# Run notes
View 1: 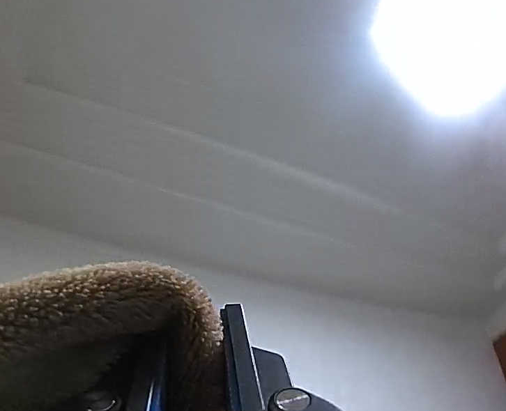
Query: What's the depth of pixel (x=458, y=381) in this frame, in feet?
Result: 9.6 feet.
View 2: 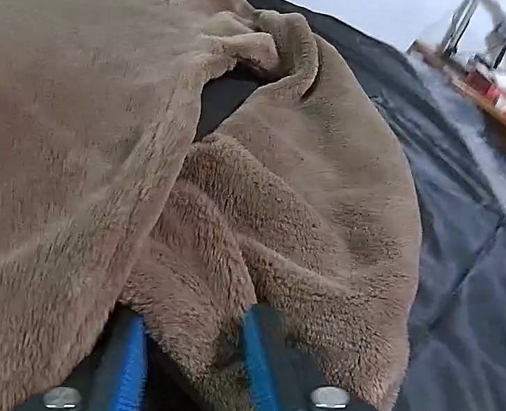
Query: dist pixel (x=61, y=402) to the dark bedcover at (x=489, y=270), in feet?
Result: 0.8 feet.
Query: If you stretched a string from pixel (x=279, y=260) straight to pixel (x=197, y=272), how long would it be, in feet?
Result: 0.1 feet.
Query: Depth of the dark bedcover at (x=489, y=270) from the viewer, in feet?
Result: 0.8 feet.
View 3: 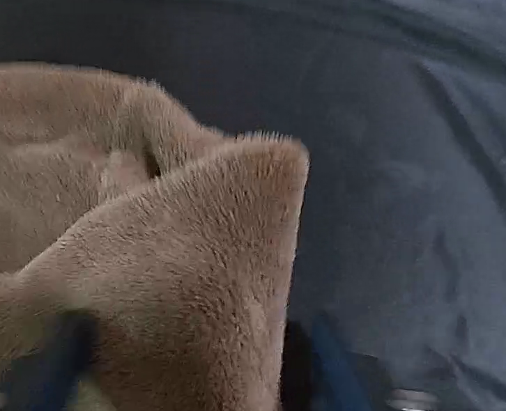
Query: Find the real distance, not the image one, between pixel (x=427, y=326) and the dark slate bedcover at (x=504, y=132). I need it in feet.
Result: 0.3 feet.
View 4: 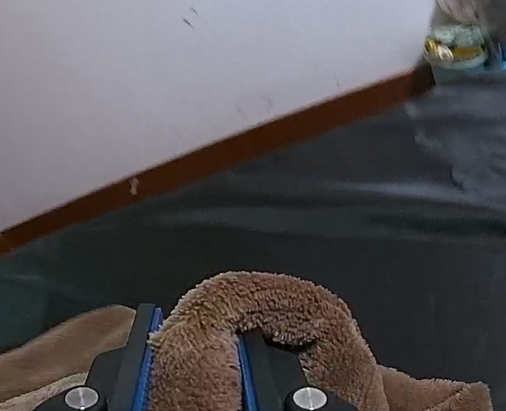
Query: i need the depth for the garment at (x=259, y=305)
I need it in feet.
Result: 0.4 feet.
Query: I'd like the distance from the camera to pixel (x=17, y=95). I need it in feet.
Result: 4.6 feet.
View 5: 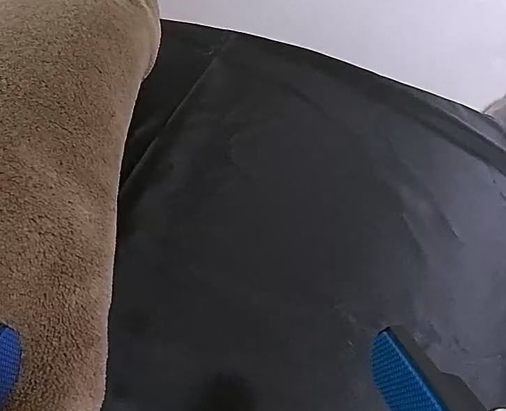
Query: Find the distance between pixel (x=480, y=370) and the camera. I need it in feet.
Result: 0.6 feet.
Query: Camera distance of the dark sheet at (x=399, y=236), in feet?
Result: 0.8 feet.
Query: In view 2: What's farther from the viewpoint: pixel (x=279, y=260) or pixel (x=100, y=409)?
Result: Pixel (x=279, y=260).
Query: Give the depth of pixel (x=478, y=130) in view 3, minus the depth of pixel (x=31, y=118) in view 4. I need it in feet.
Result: -4.3 feet.
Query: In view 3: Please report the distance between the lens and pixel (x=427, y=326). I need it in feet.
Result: 0.4 feet.
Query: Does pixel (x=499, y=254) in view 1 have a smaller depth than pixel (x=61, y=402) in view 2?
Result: No.
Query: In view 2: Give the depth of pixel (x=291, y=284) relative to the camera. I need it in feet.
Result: 0.4 feet.
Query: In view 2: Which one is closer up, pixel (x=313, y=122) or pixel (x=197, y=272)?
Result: Pixel (x=197, y=272).
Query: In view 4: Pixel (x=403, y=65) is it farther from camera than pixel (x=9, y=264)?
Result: Yes.
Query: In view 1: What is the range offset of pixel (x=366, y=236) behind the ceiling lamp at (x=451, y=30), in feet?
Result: 3.0 feet.
